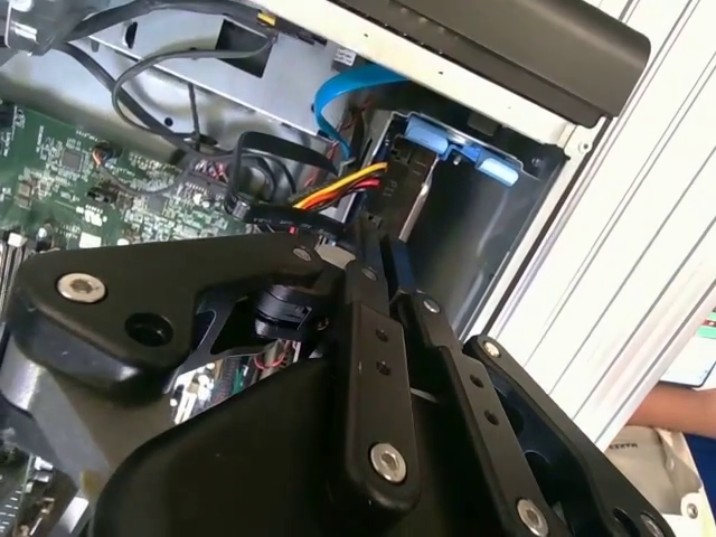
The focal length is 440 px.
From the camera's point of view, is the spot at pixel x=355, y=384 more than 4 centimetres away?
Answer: Yes
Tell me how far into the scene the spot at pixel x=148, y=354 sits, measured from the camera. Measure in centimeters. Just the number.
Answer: 6.5
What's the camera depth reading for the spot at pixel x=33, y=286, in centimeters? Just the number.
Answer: 6.5
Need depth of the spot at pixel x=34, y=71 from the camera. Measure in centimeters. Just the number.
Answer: 28.1
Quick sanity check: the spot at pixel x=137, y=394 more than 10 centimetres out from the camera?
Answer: No
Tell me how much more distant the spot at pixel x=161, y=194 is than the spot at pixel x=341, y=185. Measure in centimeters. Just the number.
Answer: 13.3
